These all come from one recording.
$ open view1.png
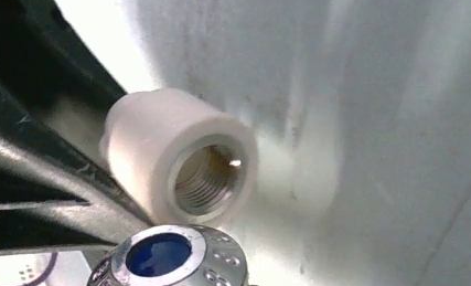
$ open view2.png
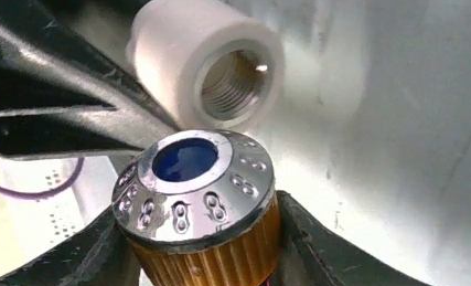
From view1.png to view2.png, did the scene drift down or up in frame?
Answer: Up.
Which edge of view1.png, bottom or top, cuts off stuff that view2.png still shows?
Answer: Bottom.
